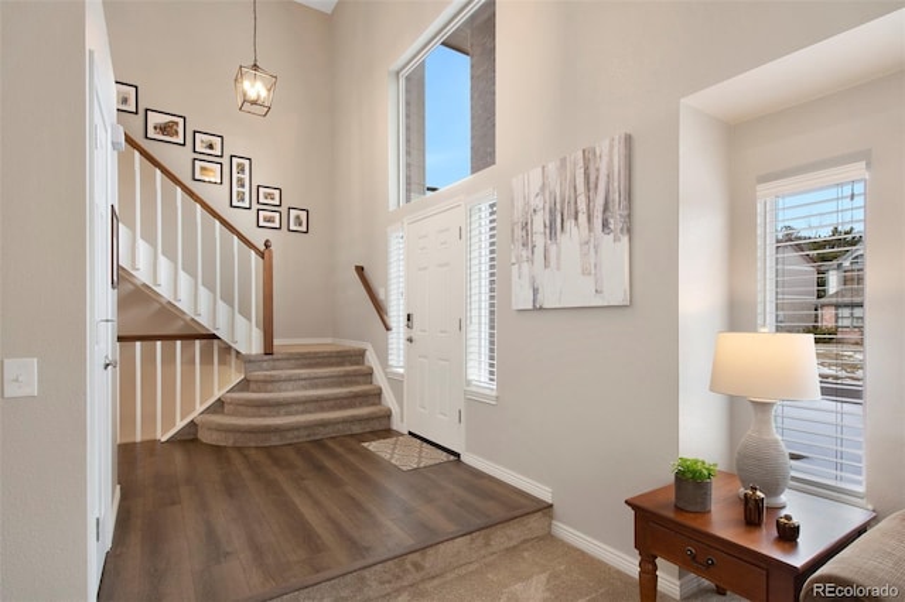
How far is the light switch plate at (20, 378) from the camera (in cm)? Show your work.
Edges: (20, 357), (20, 397)
Physical size ~ 13.0 cm
Size in the image = 397 - 357 = 40 px
Focal length ~ 490 px
Depth = focal length * physical size / size in the image = 490 * 13.0 / 40 = 159.2 cm
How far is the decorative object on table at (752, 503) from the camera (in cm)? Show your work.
Edges: (754, 485), (754, 526)
Physical size ~ 14.3 cm
Size in the image = 526 - 485 = 41 px
Depth = focal length * physical size / size in the image = 490 * 14.3 / 41 = 170.9 cm
